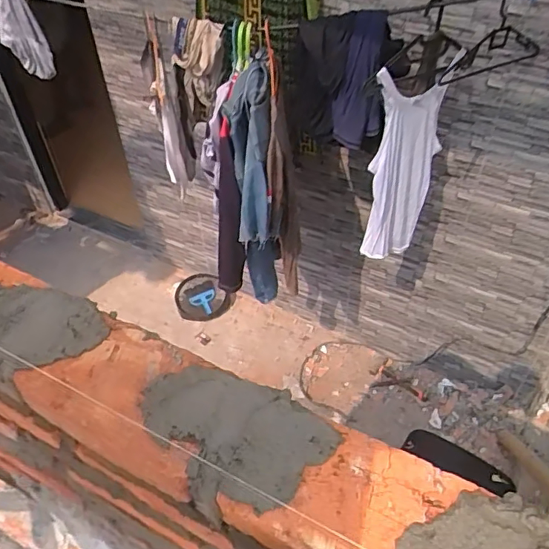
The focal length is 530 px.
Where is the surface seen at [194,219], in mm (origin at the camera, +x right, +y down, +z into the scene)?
(-389, -270, 2595)

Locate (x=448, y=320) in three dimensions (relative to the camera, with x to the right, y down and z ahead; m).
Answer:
(0.706, 0.188, 2.156)

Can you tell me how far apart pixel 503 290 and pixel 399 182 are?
659 mm

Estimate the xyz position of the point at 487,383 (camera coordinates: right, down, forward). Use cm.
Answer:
(89.3, 45.5, 222.6)

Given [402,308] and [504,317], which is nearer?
[504,317]

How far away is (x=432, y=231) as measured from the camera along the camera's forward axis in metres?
1.914

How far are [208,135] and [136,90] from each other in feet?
3.134

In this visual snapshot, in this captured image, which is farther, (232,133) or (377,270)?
(377,270)

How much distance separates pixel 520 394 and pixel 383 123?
1.354m

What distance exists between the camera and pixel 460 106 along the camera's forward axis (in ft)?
5.220

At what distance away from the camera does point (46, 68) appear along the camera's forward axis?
1.578m

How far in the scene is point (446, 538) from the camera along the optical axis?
0.359 metres

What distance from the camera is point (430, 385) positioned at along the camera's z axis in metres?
2.356

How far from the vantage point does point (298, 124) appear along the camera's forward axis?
1502 mm

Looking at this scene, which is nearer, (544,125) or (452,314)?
(544,125)

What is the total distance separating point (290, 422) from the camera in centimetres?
42.1

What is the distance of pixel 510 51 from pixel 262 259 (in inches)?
37.81

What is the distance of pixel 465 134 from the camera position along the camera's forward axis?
1611mm

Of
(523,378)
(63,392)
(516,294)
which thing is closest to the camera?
(63,392)

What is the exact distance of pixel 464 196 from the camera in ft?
5.800

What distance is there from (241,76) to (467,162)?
30.52 inches

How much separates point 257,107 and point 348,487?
3.706 feet

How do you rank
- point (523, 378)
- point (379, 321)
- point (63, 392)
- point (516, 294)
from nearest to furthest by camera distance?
1. point (63, 392)
2. point (516, 294)
3. point (523, 378)
4. point (379, 321)
